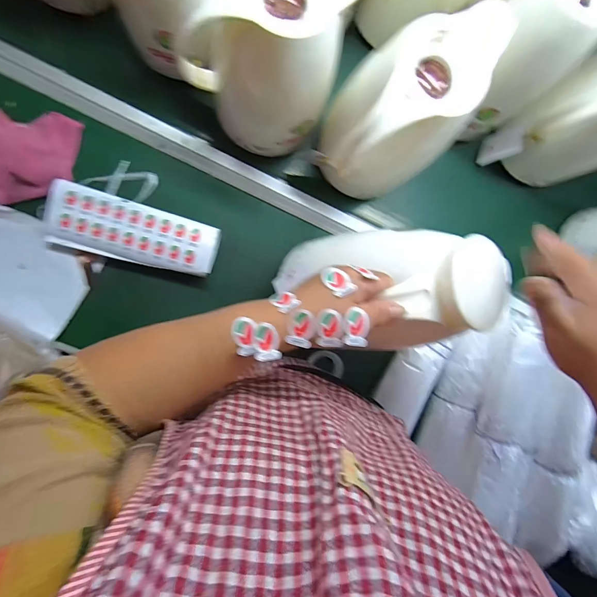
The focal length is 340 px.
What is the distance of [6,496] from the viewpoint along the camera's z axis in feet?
0.603

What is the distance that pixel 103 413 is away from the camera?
26.0 centimetres

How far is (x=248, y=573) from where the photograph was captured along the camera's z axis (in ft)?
0.573

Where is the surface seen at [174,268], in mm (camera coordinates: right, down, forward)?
(-184, -45, 503)

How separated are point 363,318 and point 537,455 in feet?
1.709

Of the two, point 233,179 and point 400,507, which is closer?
point 400,507

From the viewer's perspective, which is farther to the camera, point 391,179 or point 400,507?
point 391,179

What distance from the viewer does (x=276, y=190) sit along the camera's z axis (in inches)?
21.76

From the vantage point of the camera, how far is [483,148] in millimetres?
590

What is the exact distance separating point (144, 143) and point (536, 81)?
0.548 m

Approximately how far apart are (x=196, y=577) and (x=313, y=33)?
0.421 m

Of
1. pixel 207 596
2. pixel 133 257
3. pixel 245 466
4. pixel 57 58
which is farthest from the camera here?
pixel 57 58

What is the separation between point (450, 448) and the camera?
0.575 m

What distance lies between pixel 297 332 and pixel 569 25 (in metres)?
0.458

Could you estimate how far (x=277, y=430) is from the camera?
0.277m

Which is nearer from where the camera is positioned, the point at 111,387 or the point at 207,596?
the point at 207,596

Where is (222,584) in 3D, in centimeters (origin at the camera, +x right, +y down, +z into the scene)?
(-3.7, 13.8, 16.7)

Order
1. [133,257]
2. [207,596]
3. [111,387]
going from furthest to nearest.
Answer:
[133,257] > [111,387] > [207,596]

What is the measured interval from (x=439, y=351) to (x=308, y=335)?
1.189 ft

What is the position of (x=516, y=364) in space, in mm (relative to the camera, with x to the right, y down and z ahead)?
(332, 99, 537)

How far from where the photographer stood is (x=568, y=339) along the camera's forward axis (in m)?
0.272

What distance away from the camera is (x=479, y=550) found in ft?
0.774

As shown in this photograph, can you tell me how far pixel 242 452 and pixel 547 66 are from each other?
56.6cm
